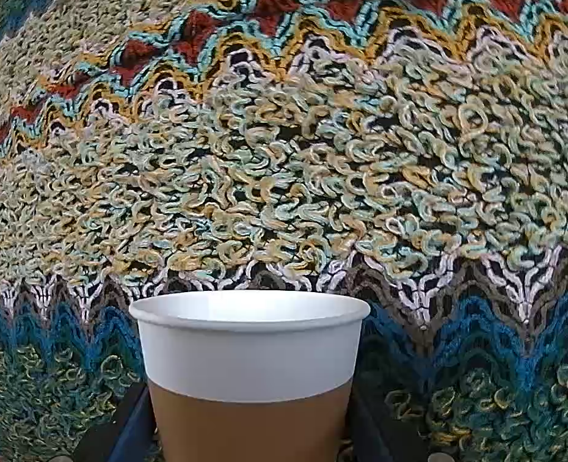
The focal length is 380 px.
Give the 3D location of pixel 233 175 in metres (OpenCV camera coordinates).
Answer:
(-0.020, -0.023, 0.154)

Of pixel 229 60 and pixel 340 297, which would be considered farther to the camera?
pixel 229 60

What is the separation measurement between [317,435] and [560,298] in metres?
0.104

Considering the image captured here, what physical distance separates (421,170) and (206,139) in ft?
0.302

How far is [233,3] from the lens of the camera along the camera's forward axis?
6.29 inches

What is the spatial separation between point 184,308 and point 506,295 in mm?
114

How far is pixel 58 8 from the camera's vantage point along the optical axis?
227 millimetres

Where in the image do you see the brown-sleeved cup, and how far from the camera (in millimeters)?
[250,410], 80 millimeters

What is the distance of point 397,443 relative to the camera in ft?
0.251

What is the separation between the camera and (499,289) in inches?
4.74

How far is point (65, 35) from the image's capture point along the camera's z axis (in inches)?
8.27

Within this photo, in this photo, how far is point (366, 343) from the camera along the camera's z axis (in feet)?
0.436

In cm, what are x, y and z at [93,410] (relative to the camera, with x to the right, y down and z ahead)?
(-10.0, 9.2, 16.3)

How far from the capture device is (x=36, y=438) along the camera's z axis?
0.579 feet

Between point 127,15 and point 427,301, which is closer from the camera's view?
point 427,301

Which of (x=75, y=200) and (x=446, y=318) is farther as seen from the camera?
(x=75, y=200)

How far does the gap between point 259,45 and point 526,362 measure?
0.567 ft

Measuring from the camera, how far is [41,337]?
0.183 m
